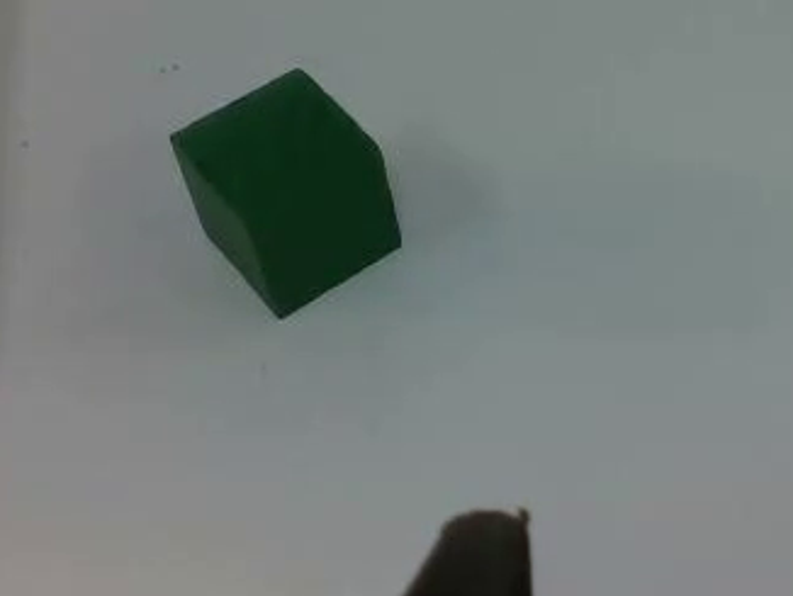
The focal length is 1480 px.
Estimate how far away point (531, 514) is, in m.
0.43
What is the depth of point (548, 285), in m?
0.49
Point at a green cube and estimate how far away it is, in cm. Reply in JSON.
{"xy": [285, 176], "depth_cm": 45.7}
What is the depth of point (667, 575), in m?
0.42
